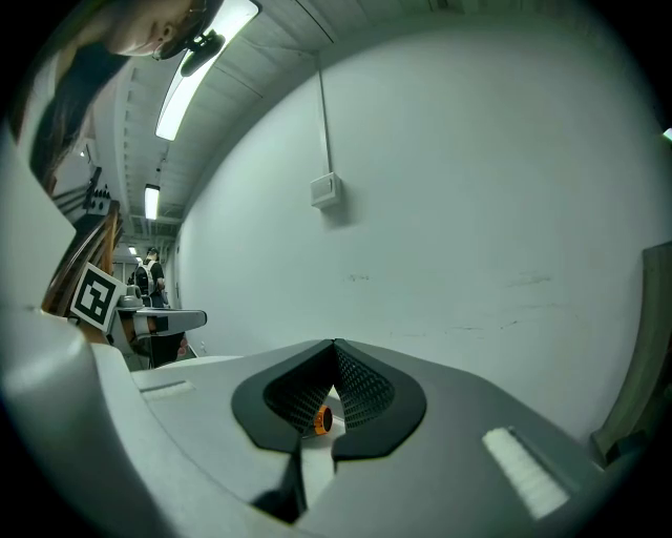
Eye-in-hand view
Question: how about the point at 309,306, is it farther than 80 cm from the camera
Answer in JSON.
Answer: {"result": false}

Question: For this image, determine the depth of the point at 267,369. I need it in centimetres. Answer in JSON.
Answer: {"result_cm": 6.7}

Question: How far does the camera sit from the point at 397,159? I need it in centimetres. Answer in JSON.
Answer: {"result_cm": 36.2}

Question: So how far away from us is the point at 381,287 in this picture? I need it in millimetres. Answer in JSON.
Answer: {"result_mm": 384}

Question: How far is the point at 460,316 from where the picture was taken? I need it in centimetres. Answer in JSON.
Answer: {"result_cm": 28.6}

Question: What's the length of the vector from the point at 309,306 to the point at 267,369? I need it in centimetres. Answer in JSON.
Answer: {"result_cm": 45.1}

